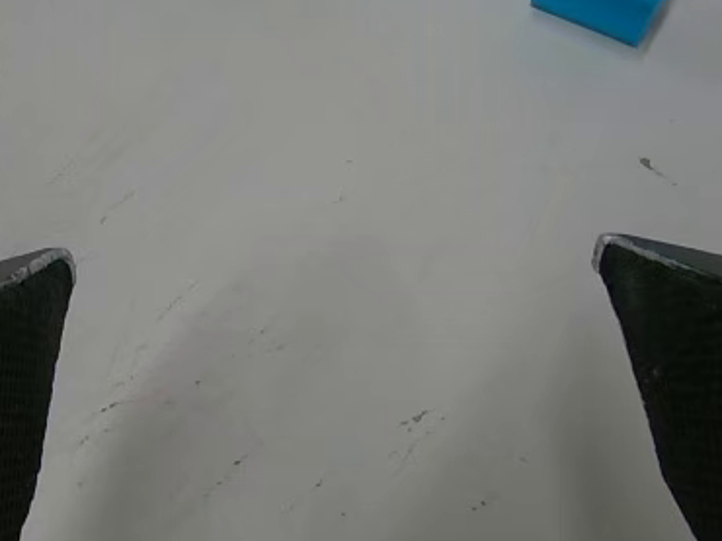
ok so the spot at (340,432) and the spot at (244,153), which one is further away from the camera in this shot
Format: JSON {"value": "spot at (244,153)"}
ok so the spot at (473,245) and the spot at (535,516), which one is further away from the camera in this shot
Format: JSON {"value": "spot at (473,245)"}
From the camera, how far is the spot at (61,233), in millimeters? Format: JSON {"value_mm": 147}
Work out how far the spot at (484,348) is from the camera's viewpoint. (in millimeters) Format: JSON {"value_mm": 145}
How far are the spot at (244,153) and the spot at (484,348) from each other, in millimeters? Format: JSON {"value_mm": 64}
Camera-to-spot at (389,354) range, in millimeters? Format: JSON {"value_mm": 143}
